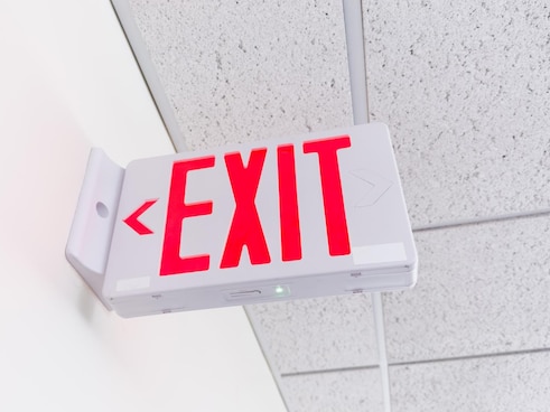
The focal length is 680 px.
Can you estimate how long the white exit sign housing near (244,224) is, in centimeters? Answer in JSON.
Answer: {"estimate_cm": 30.6}
Tell me how far into the scene the sign mounting bracket near (95,221) sits, measured from the camera. Measure in centimeters. Answer in JSON.
Answer: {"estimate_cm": 62.8}
How far into the scene is the red exit lettering near (248,207), counting from the camera, in centimeters? Answer in JSON.
Answer: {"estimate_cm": 63.4}
